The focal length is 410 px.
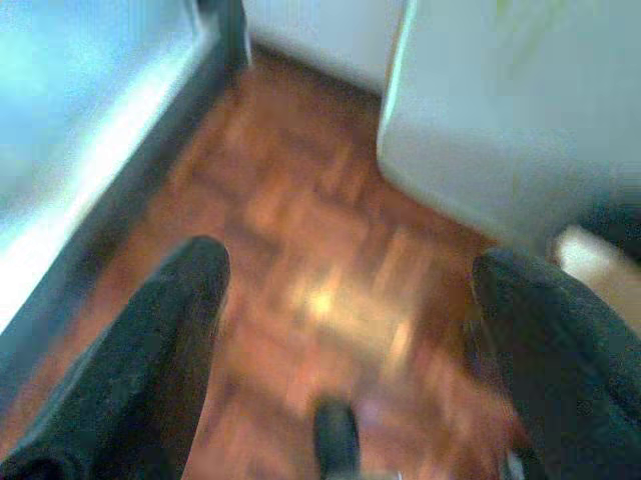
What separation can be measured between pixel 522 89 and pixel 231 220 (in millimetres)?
535

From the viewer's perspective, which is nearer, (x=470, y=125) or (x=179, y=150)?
(x=470, y=125)

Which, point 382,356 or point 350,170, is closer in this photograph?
point 382,356

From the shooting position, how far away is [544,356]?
0.234 feet

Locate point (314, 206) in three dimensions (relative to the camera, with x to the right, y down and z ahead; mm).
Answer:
(-19, -63, 788)

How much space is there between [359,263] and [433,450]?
1.093 feet

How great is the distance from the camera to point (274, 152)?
828mm

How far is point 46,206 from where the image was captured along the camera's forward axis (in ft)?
2.073

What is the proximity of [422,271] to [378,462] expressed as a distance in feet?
1.079

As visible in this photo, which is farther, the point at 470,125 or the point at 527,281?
the point at 470,125

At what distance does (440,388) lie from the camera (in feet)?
2.255

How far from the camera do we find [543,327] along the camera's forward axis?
0.233 feet

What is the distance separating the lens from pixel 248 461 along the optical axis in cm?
64.4

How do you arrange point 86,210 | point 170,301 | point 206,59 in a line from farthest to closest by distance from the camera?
point 206,59
point 86,210
point 170,301

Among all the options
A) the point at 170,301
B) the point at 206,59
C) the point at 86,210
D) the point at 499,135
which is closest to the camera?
the point at 170,301

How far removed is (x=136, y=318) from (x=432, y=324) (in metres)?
0.704

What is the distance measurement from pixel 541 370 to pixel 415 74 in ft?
1.644

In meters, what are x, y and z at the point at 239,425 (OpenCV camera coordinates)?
(-0.138, 0.305, 0.660)

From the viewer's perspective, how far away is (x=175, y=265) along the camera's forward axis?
0.270 ft

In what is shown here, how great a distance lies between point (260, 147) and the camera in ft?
2.733

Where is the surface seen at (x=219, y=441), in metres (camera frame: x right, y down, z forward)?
(-0.169, 0.327, 0.653)

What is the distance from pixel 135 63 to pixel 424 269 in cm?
62.4

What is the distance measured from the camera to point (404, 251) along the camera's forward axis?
75.9 centimetres
